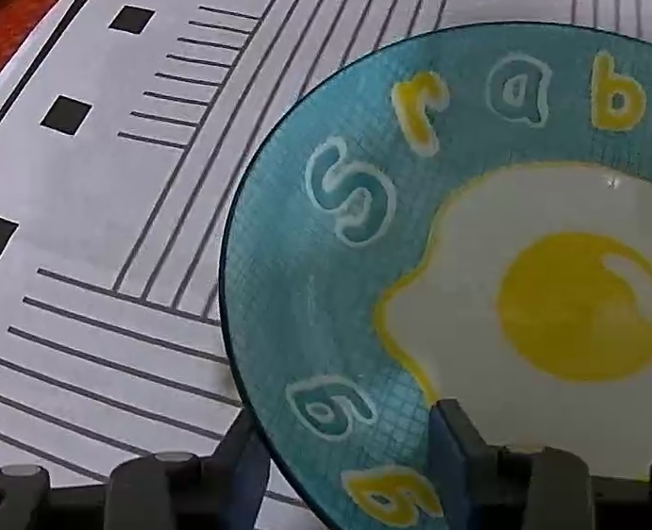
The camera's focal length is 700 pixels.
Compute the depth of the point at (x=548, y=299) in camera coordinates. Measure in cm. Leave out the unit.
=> 19.1
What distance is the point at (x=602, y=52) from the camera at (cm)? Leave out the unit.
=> 21.2
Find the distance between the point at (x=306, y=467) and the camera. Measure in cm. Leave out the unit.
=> 14.4
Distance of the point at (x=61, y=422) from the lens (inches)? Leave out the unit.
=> 7.3
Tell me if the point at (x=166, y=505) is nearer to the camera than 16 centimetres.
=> yes
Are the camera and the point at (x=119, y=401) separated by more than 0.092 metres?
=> yes
